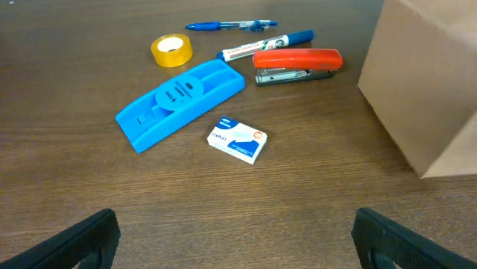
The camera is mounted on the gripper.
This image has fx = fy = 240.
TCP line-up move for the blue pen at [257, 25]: right 2.8 cm, up 6.0 cm
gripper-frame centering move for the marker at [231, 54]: left 1.0 cm, up 2.6 cm
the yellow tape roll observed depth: 33.6 cm
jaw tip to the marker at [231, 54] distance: 26.5 cm
